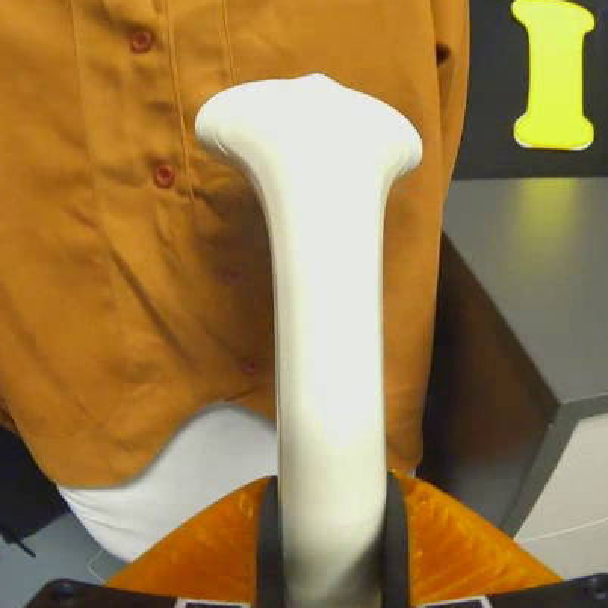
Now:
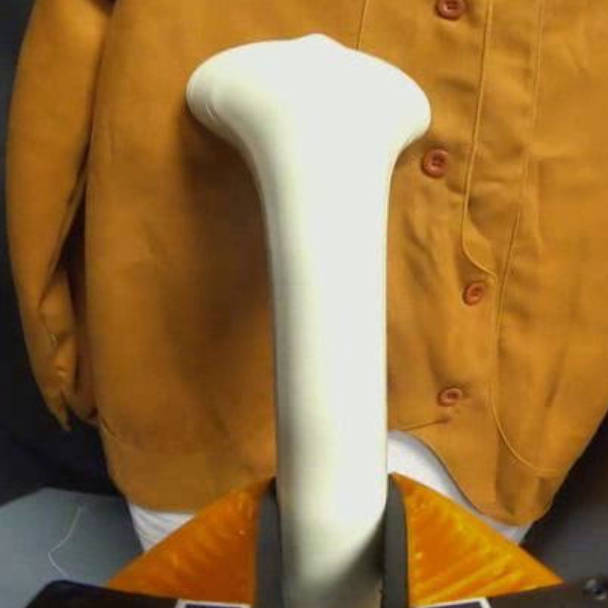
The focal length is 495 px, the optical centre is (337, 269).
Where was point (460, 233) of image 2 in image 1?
[196, 228]
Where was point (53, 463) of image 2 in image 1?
hidden
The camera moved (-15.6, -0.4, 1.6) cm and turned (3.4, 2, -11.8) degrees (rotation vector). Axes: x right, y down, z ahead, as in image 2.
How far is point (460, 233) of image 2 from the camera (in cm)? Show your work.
Same point in image 1: (196, 228)
Lens distortion: too large to triangulate
Depth by eye ≈ 27.7 cm
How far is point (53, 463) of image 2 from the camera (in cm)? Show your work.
Same point in image 1: hidden, so can't triangulate
Depth by eye ≈ 86.5 cm
